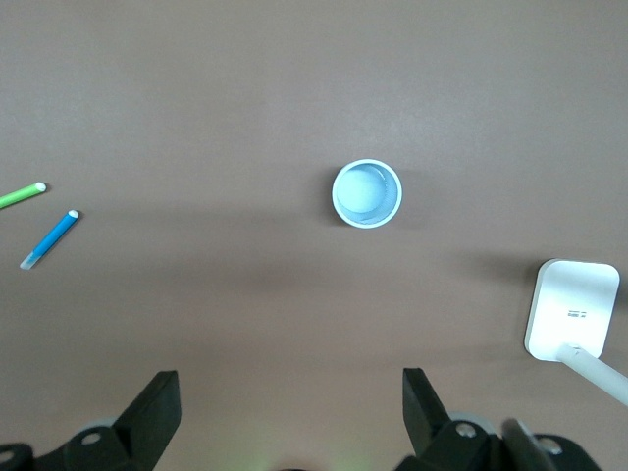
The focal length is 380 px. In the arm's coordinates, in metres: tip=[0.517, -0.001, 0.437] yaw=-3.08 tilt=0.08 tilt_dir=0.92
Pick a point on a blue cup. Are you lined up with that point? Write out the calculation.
Blue cup: pixel (366, 193)
Where the gripper would land: (321, 225)
Offset right in the picture ≈ 0.070 m
Offset up in the picture ≈ 0.050 m
Picture right, in the arm's axes = (cos(yaw), sin(yaw)) = (cos(-3.08), sin(-3.08)) = (-0.998, -0.062)
Picture up, in the arm's axes = (-sin(yaw), cos(yaw)) = (0.062, -0.998)
Move = offset right × picture right + offset up × picture up = 0.070 × (-0.998, -0.062) + 0.050 × (0.062, -0.998) = (-0.067, -0.054) m
New position = tip + move = (0.517, -0.001) + (-0.067, -0.054) = (0.450, -0.055) m
Length of the move = √((-0.067)² + (-0.054)²) = 0.086 m
Lined up (within 0.02 m)? 0.086 ≥ 0.02, so no
